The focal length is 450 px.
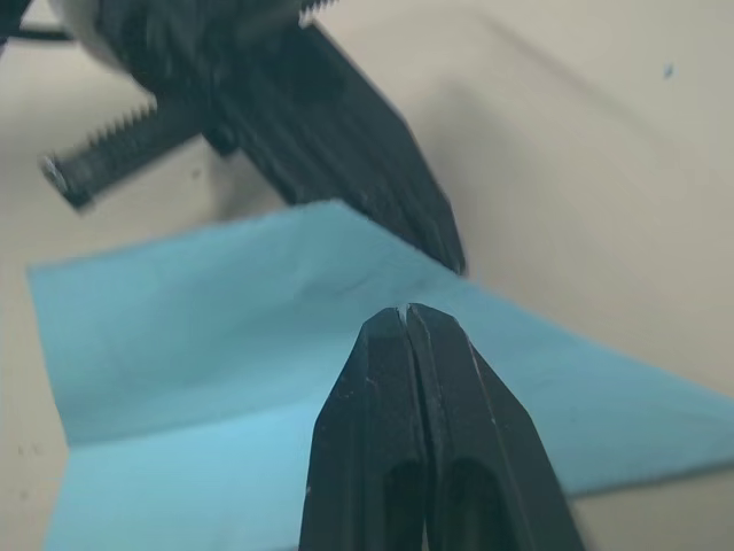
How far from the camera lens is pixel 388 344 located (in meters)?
0.073

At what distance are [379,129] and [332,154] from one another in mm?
13

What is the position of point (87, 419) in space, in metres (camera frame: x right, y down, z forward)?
(-0.068, 0.036, 0.108)

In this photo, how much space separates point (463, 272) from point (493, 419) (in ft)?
0.160

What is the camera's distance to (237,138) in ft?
0.359

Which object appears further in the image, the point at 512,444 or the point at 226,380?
the point at 226,380

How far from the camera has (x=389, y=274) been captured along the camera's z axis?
0.107m

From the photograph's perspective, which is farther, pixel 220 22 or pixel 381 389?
pixel 220 22

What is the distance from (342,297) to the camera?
0.351 feet

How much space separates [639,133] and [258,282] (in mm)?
128

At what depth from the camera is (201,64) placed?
4.13 inches

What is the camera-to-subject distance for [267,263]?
4.36 inches

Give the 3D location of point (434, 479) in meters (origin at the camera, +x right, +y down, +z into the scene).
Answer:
(0.009, 0.027, 0.058)

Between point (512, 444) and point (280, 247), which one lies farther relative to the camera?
point (280, 247)

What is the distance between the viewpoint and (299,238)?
111mm

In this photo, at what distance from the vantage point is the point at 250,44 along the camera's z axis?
4.22 inches

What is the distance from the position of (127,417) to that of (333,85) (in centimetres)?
9.5

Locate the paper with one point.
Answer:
[231,297]
